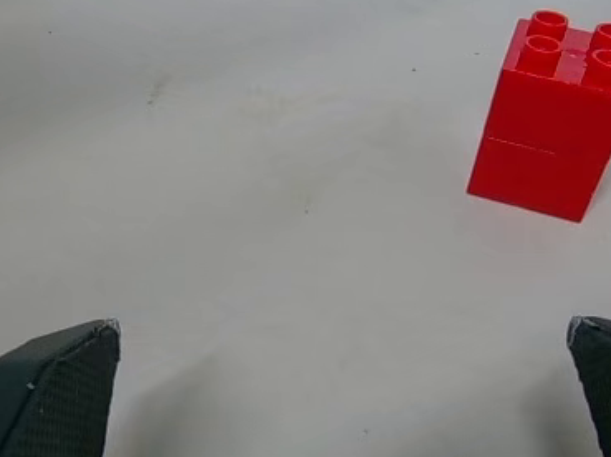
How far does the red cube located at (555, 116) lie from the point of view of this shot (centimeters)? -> The camera is 15.3 cm from the red cube located at (555, 116).
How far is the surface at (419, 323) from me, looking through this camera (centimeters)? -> 13.8 cm, roughly.
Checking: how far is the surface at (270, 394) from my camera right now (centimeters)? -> About 12.2 cm from the camera.
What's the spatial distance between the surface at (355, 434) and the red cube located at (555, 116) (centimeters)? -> ~8.7 cm
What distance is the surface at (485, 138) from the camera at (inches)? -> Maybe 6.4 in.
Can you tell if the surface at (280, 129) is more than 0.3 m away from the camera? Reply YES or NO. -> NO.
